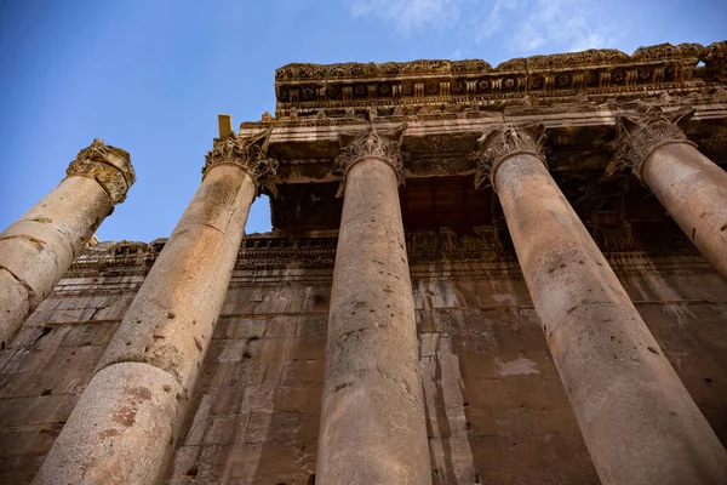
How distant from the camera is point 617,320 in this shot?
19.1ft

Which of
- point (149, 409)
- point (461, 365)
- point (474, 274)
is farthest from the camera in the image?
point (474, 274)

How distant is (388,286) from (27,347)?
320 inches

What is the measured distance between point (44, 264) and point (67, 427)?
351 centimetres

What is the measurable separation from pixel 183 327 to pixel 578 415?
14.5 ft

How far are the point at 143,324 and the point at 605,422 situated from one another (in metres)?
4.87

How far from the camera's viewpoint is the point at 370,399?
5113 mm

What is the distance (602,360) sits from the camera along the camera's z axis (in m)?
5.42

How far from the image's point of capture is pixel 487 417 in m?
8.59

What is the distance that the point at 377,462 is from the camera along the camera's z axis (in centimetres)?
445

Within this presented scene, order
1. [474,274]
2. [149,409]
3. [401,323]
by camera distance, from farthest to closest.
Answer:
[474,274] > [401,323] > [149,409]

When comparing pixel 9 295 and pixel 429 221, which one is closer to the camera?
pixel 9 295

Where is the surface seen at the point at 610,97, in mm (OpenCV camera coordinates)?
(5429, -3188, 11930)

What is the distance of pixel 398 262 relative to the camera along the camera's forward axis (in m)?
7.29

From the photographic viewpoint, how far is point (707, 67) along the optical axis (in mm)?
12734

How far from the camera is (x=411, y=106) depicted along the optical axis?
11961 millimetres

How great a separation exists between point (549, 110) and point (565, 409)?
586 cm

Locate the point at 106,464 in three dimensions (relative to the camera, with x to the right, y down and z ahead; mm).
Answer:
(-2187, 1888, 4602)

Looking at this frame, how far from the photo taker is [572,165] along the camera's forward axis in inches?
429

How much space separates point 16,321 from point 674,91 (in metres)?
13.2

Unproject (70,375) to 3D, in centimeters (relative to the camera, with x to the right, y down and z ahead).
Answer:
(-536, 243, 992)

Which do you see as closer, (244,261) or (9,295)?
(9,295)

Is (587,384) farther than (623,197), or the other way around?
(623,197)
